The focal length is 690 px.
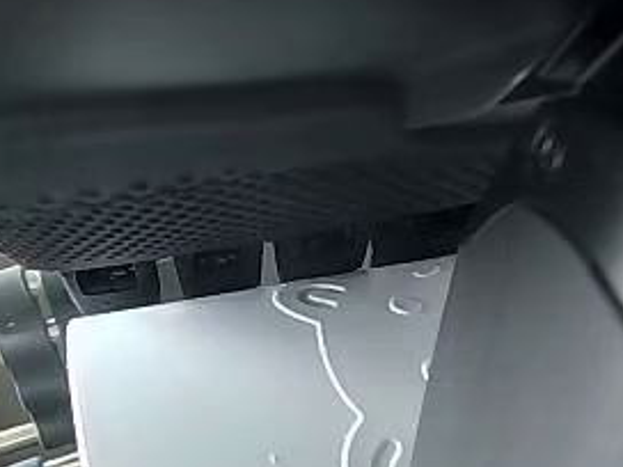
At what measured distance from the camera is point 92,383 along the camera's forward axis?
8.2cm

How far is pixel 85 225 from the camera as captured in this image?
0.073 m

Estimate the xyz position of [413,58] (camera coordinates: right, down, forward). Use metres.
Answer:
(0.008, -0.014, 0.059)

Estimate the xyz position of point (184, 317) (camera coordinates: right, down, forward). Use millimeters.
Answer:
(-17, 11, 88)

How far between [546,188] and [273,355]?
0.143 ft

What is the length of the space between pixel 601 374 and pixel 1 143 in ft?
0.161

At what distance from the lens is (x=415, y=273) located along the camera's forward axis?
0.309 feet

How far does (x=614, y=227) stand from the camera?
1.86 inches

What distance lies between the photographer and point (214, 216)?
0.243ft

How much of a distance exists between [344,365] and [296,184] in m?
0.028

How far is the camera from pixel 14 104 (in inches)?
2.15

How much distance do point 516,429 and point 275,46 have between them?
3.5 cm

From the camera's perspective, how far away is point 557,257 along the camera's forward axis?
51 mm

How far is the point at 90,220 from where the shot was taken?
72mm

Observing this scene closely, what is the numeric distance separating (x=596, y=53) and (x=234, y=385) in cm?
5.2

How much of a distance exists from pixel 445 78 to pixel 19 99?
0.035 meters

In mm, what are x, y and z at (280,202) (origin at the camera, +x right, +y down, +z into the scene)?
(-3, -3, 73)

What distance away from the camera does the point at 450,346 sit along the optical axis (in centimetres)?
6.3
